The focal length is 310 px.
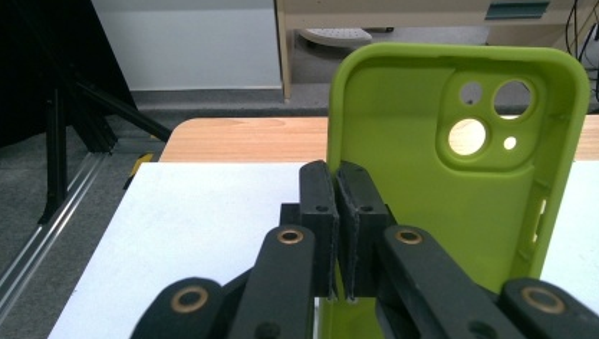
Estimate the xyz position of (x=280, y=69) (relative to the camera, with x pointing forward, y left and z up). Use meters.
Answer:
(1.345, 0.081, 0.431)

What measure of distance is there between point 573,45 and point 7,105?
214.3cm

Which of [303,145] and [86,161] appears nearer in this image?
[303,145]

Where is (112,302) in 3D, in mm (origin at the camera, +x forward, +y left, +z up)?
(209, 126, -90)

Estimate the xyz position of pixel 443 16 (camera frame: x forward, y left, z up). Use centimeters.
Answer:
(120.1, -55.8, 59.5)

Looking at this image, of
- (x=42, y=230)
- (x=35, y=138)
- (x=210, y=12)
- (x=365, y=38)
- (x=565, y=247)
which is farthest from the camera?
(x=365, y=38)

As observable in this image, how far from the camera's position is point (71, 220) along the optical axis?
1066 mm

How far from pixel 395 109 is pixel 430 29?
2176mm

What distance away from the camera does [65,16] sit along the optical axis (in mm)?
951

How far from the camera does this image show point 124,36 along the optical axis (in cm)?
123.8

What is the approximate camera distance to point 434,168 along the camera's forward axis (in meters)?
0.098

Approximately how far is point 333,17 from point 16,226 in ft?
4.439

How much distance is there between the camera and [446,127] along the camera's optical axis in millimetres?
97

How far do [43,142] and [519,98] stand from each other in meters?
2.169

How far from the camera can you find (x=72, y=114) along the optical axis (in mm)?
1131

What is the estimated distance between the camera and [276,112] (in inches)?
55.75

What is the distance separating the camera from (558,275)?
8.31 inches

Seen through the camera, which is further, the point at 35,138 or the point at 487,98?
the point at 35,138

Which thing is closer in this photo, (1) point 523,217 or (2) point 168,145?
(1) point 523,217

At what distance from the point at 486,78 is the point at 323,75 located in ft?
5.207

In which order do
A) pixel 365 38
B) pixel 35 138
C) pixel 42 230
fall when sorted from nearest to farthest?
1. pixel 42 230
2. pixel 35 138
3. pixel 365 38

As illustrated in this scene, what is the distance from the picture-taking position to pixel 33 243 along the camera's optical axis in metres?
0.995

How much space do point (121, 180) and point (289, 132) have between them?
42.14 inches
